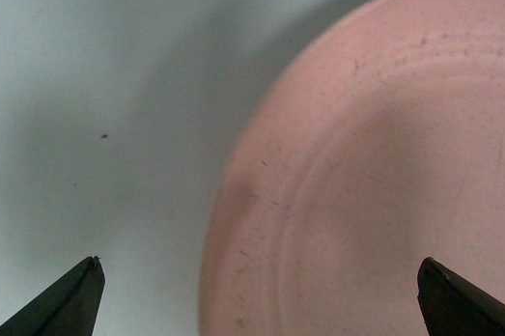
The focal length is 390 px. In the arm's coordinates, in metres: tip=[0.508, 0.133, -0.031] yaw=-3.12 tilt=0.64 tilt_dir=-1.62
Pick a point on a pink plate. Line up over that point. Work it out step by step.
Pink plate: pixel (378, 159)
Going straight down, the gripper lands at: (237, 253)
Offset right in the image ≈ 0.053 m
Offset up in the image ≈ 0.035 m
Image right, in the arm's axes = (cos(yaw), sin(yaw)) = (cos(-3.12), sin(-3.12)) = (-1.000, -0.022)
Image up, in the arm's axes = (-sin(yaw), cos(yaw)) = (0.022, -1.000)
Move = offset right * image right + offset up * image up = 0.053 * (-1.000, -0.022) + 0.035 * (0.022, -1.000) = (-0.052, -0.036) m
Target = tip + move = (0.508, 0.133) + (-0.052, -0.036) = (0.456, 0.097) m
Distance to move = sqrt((-0.052)^2 + (-0.036)^2) = 0.063 m
Lined up to begin with (within 0.02 m)? 0.063 >= 0.02, so no
